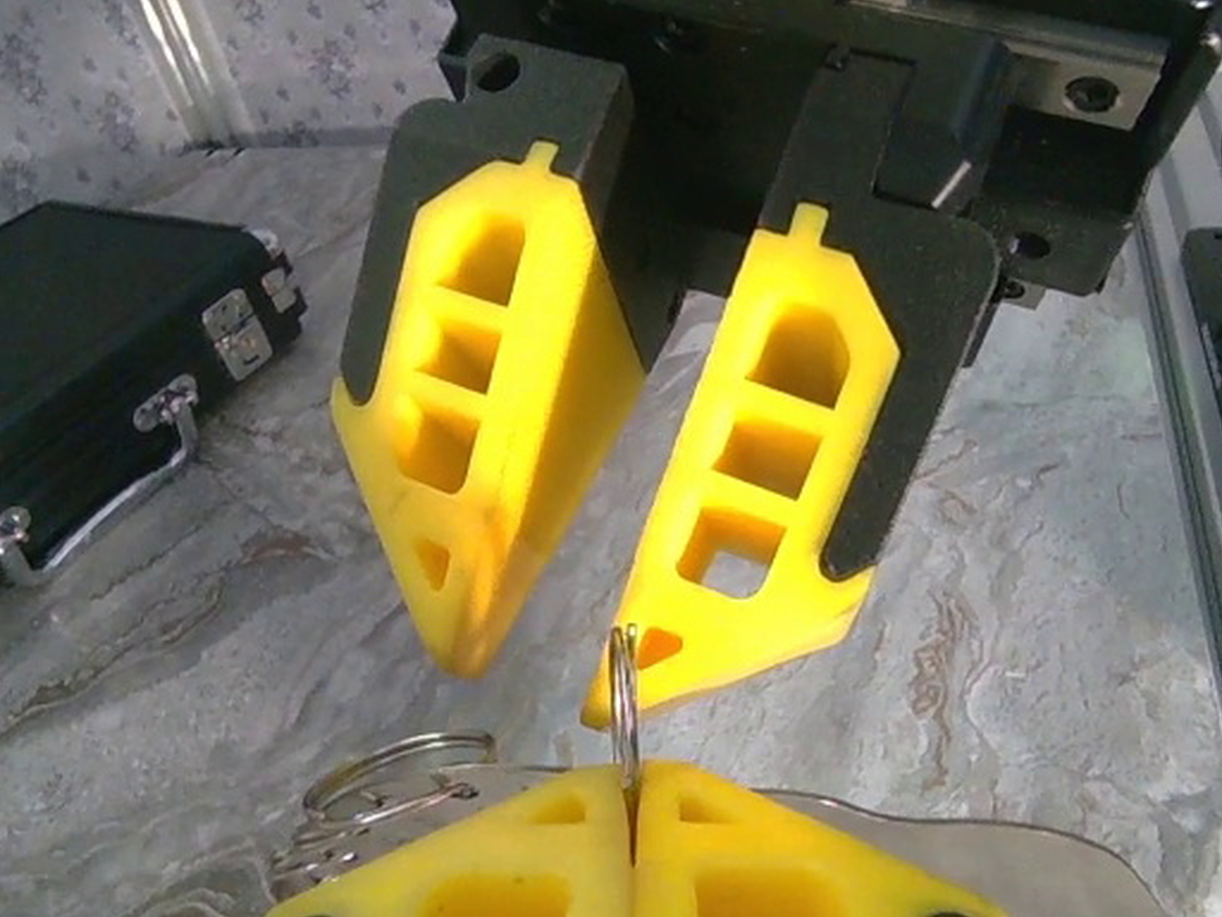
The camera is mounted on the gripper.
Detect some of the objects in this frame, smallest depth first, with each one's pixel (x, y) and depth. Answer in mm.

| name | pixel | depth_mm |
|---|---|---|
| silver metal plate | [242, 342] | 468 |
| silver metal plate | [278, 285] | 481 |

